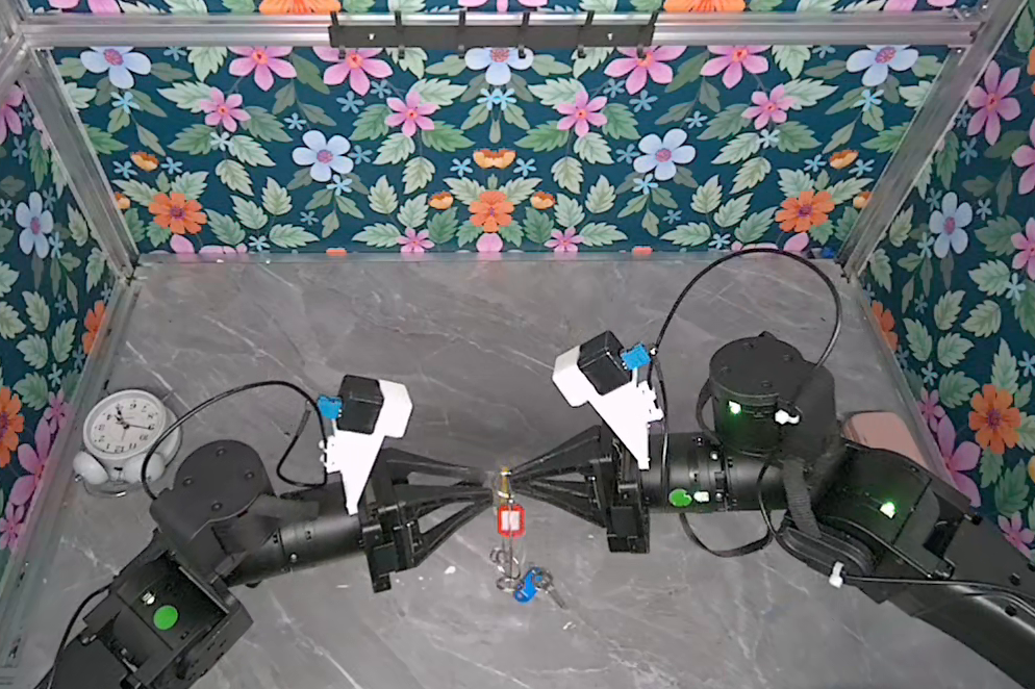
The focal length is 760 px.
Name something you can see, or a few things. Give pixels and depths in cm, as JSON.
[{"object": "black hook rail", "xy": [459, 36], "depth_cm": 93.3}]
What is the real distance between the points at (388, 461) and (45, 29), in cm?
75.8
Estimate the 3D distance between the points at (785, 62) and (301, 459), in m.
0.850
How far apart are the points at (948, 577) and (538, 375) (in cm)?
67.7
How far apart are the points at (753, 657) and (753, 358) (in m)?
0.522
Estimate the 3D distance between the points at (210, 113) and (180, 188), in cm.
15.2
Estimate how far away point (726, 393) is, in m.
0.473
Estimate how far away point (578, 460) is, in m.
0.544
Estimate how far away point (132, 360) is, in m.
1.110
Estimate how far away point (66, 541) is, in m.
0.934
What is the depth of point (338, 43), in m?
0.938
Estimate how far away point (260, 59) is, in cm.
99.8
